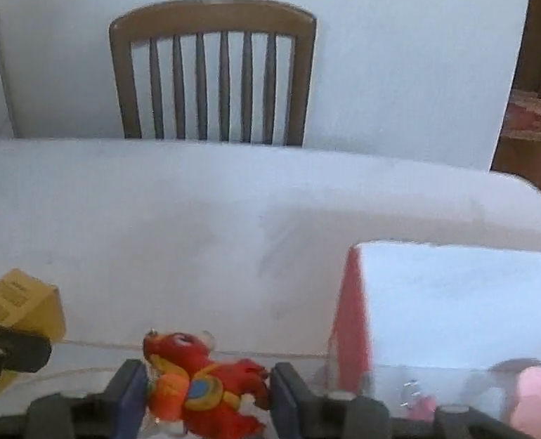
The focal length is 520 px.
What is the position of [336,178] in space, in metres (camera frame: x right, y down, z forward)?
(0.071, -0.044, 0.558)

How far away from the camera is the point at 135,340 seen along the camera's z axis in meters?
0.370

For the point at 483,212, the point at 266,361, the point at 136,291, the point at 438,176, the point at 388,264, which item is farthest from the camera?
the point at 438,176

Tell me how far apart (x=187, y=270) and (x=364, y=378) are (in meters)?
0.236

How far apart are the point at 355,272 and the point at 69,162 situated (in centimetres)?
40.2

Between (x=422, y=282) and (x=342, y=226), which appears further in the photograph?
(x=342, y=226)

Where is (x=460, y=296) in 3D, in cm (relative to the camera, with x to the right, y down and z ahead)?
(12.3, 4.8, 32.0)

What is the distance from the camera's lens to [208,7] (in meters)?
1.076

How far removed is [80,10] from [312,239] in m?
0.941

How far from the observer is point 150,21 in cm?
104.9

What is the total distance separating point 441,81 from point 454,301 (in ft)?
3.397

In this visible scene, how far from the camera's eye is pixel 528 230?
1.669ft

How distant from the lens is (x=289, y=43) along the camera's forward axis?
1.162 metres

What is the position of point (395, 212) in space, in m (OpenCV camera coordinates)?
(0.126, -0.008, 0.517)

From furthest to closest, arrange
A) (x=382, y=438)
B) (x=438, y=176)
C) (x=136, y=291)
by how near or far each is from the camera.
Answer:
1. (x=438, y=176)
2. (x=136, y=291)
3. (x=382, y=438)

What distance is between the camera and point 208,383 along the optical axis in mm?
135

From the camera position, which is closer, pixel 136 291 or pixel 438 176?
pixel 136 291

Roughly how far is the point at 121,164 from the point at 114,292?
0.198 metres

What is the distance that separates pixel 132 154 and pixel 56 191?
10.2 cm

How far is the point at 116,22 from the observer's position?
1.020 meters

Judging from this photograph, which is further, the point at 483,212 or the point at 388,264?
the point at 483,212

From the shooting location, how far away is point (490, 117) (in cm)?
128.5

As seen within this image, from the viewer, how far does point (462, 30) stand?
3.756 feet
